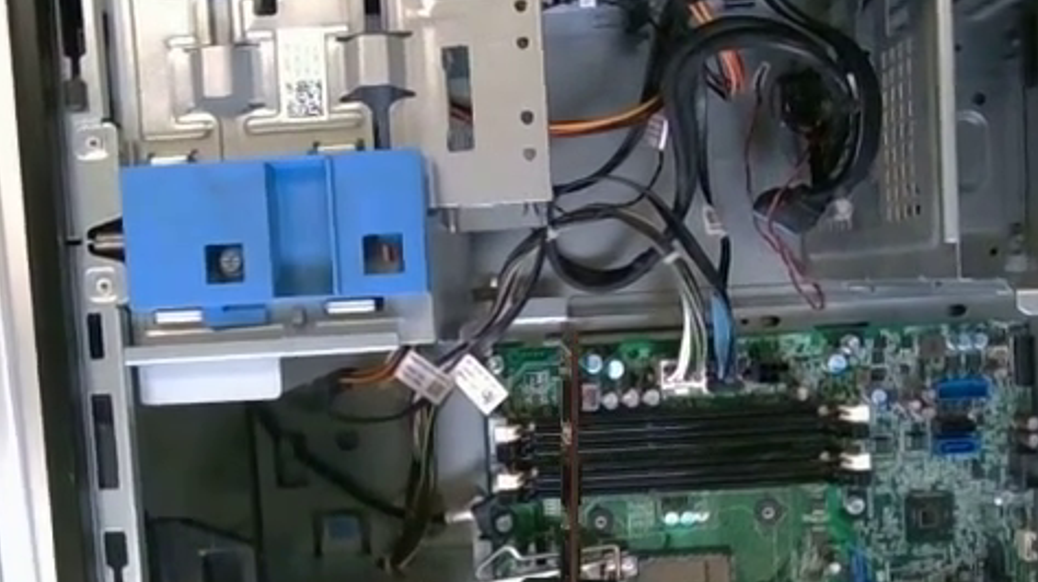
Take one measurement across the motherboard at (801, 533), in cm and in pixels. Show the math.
Physical size ≈ 23.9 cm
Opposite edges: (496, 533), (1034, 533)
Size in the image = 1034 - 496 = 538 px
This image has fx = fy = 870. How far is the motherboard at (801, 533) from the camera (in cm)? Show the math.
Depth = focal length * physical size / size in the image = 870 * 23.9 / 538 = 38.6 cm
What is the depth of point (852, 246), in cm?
32.8
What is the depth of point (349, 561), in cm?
40.1
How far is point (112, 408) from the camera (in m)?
0.24
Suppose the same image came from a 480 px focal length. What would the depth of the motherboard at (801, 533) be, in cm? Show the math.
Depth = focal length * physical size / size in the image = 480 * 23.9 / 538 = 21.3 cm
